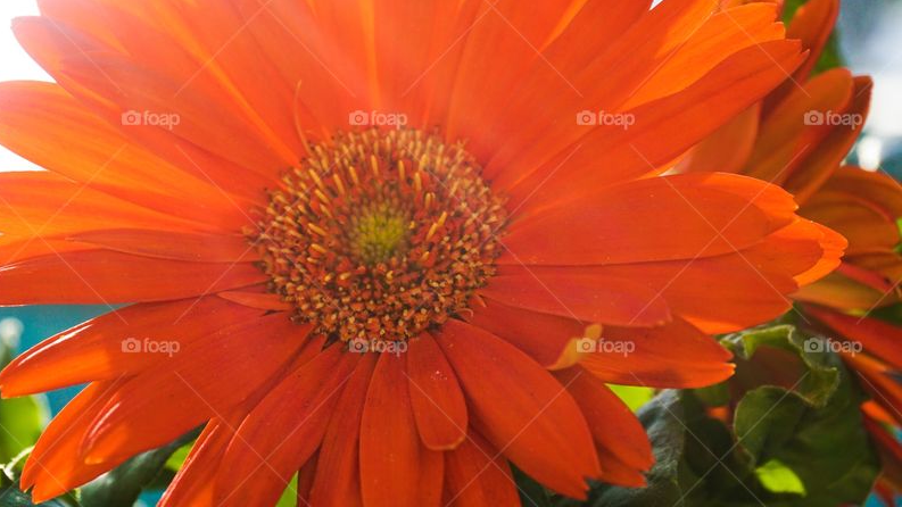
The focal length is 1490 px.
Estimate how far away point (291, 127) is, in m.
0.163
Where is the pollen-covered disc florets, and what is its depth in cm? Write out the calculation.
Position in the image: (380, 233)
Endpoints: (262, 263), (503, 204)
Size in pixels = √((503 - 262)² + (263 - 204)²) = 248 px
True size ≈ 2.7 cm
Distance from the camera = focal length · true size / size in pixels = 1490 · 2.7 / 248 = 16.2 cm
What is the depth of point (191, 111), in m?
0.149
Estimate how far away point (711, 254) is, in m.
0.130
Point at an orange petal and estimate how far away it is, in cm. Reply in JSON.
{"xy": [105, 279], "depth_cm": 13.9}
